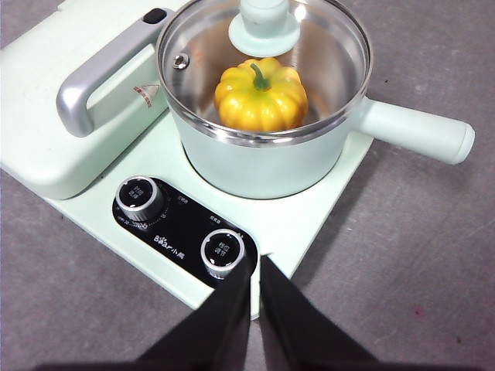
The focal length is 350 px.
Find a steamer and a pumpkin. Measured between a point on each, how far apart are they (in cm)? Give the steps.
Steamer: at (263, 165), depth ≈ 24.9 cm
Pumpkin: at (261, 96), depth ≈ 28.6 cm
Offset across the image ≈ 5.9 cm
Depth offset = 28.6 − 24.9 = 3.7 cm
Straight-line distance = √(offset across the image² + depth offset²) = √(5.9² + 3.7²) = 7.0 cm
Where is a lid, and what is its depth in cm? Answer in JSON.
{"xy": [264, 23], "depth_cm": 22.0}
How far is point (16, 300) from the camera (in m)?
0.31
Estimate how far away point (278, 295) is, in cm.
9.2
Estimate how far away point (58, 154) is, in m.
0.28
